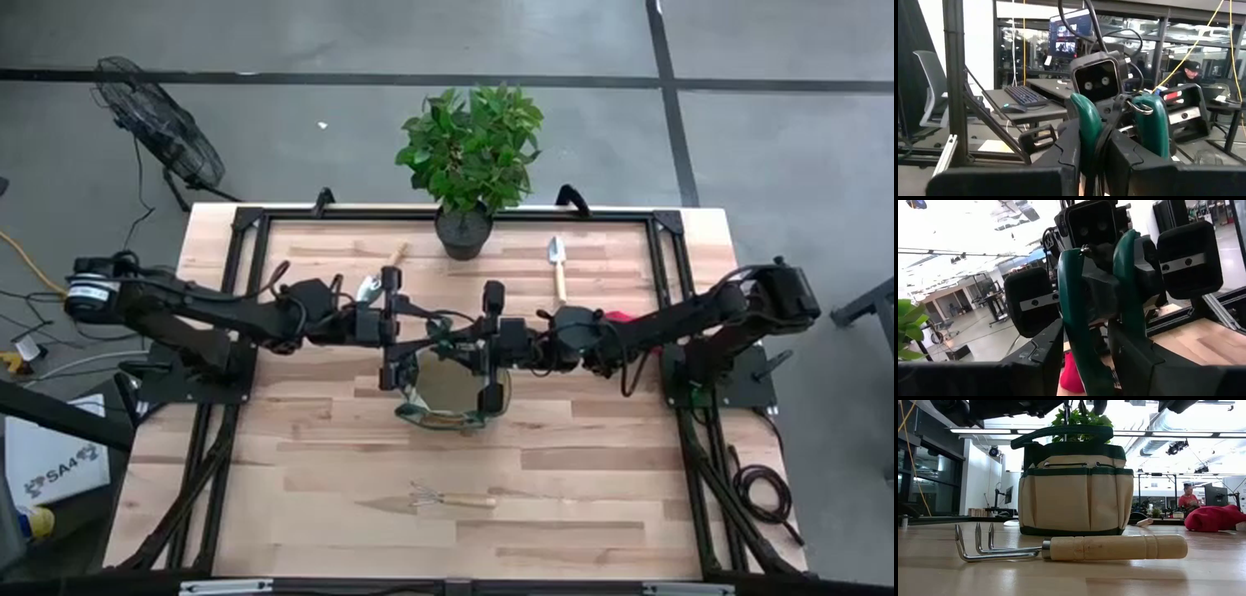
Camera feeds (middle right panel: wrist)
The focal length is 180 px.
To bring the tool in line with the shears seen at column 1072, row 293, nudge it left.
